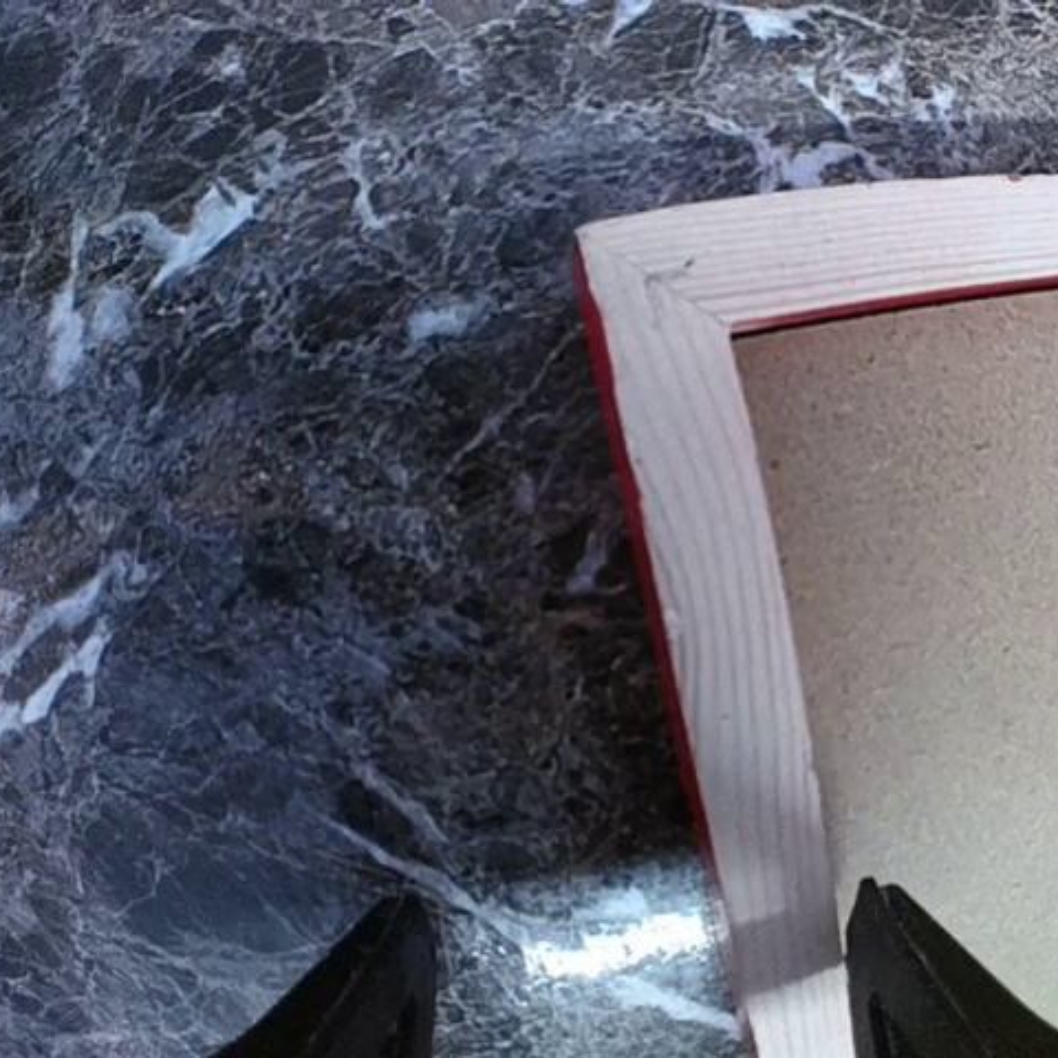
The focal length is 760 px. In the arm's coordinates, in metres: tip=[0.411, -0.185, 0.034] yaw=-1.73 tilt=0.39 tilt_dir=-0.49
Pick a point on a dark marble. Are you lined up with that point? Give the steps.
Dark marble: at (294, 640)
Where the gripper would land: (626, 872)
Gap right in the picture ≈ -0.048 m
Gap up in the picture ≈ 0.039 m
Picture right, in the arm's axes = (cos(yaw), sin(yaw)) = (cos(-1.73), sin(-1.73)) = (-0.159, -0.987)
Picture up, in the arm's axes = (-sin(yaw), cos(yaw)) = (0.987, -0.159)
Move = gap right × picture right + gap up × picture up = -0.048 × (-0.159, -0.987) + 0.039 × (0.987, -0.159) = (0.046, 0.041) m
New position = tip + move = (0.411, -0.185) + (0.046, 0.041) = (0.457, -0.144) m
Distance to move = √(0.046² + 0.041²) = 0.062 m
Lined up (within 0.02 m)? 0.062 ≥ 0.02, so no
